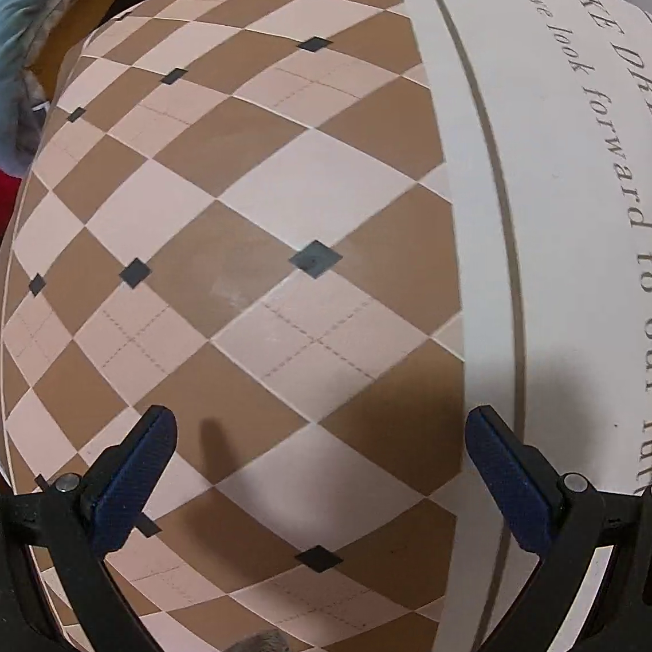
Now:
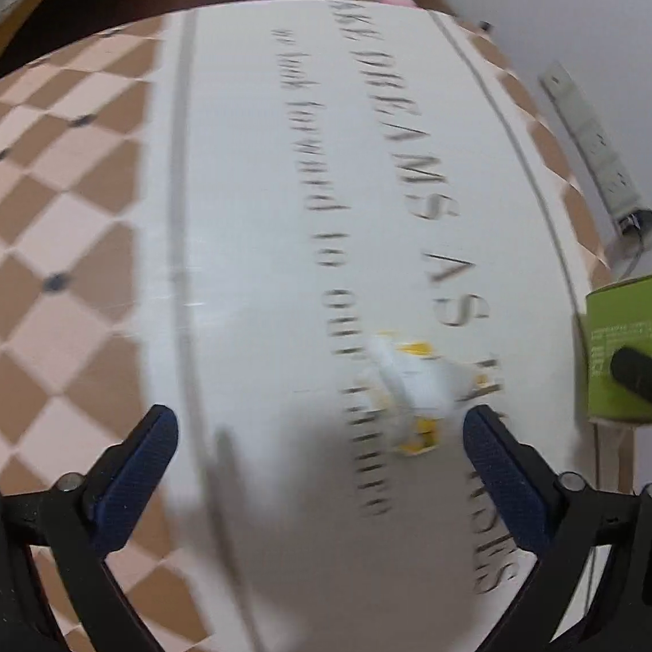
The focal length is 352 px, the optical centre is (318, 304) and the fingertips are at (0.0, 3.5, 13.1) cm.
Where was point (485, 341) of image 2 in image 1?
out of view
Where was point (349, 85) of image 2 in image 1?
[624, 82]
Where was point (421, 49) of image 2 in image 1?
out of view
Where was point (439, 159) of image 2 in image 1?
out of view
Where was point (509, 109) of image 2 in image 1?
out of view
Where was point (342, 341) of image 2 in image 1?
out of view
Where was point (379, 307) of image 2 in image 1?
out of view
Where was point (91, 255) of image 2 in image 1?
[380, 231]
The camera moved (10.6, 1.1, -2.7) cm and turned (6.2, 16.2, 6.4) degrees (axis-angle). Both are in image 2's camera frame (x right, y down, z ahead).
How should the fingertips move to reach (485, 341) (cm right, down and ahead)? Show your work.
Same point in image 1: out of view, so can't triangulate
Depth by eye ~ 16.5 cm
Right of the camera ~ 8.5 cm
Down from the camera ~ 1.9 cm
Offset = (right, down, depth) - fingertips = (8.5, 1.9, 16.5) - (0.0, 3.5, 13.1) = (8.5, -1.6, 3.4) cm
Between the fingers? no
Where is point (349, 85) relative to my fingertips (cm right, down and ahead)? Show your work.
Same point in image 1: (624, 82)
Lens distortion: too large to triangulate
Depth by eye ~ 20.0 cm
Right of the camera ~ 2.1 cm
Down from the camera ~ -14.5 cm
Offset = (right, down, depth) - fingertips = (2.1, -14.5, 20.0) - (0.0, 3.5, 13.1) = (2.1, -18.0, 6.9) cm
Between the fingers? no
